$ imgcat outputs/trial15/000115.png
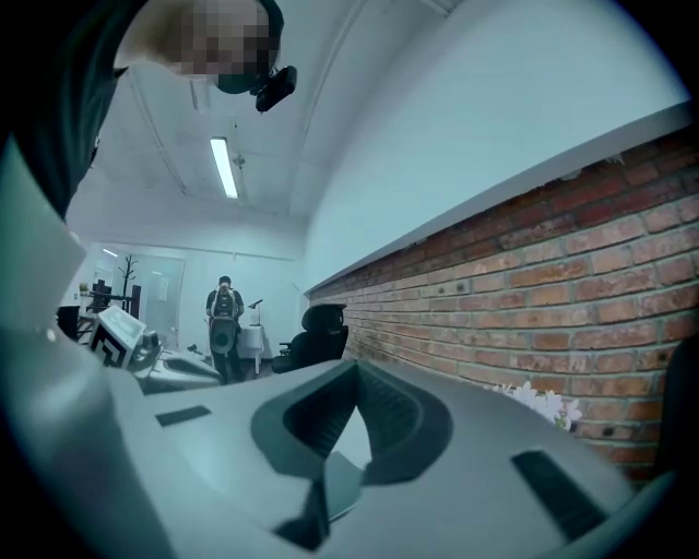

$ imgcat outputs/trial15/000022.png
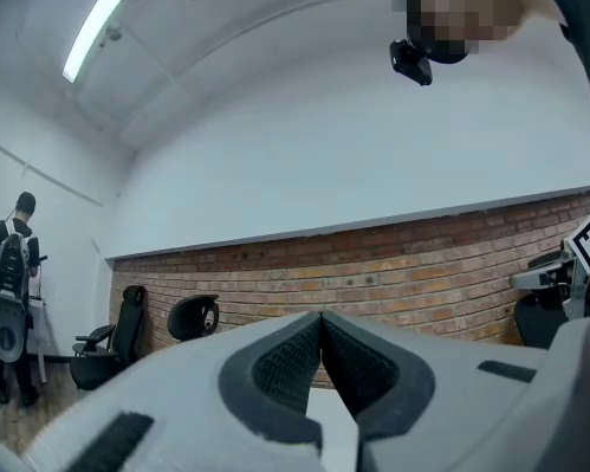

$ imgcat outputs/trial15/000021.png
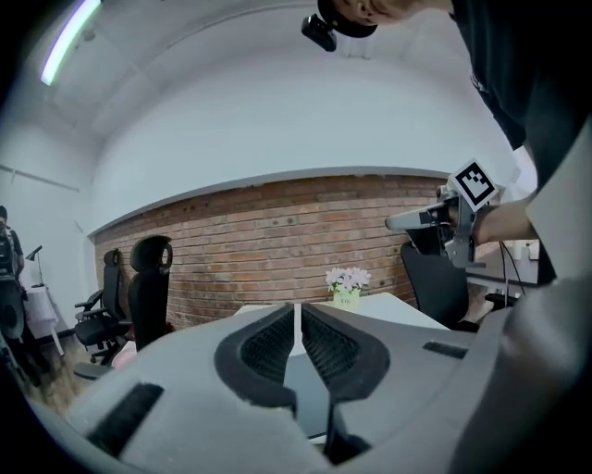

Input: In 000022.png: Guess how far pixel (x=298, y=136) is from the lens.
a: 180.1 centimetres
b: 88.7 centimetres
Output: b
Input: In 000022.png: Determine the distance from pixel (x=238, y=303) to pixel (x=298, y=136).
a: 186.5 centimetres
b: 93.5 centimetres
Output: b
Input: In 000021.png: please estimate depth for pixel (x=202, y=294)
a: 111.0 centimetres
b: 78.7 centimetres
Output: b
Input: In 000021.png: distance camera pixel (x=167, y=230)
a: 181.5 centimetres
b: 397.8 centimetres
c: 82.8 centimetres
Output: c
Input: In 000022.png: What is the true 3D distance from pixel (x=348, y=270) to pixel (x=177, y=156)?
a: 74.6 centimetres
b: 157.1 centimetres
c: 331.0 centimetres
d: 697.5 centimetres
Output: b
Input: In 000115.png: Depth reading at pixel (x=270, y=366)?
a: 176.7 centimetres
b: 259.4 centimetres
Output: b
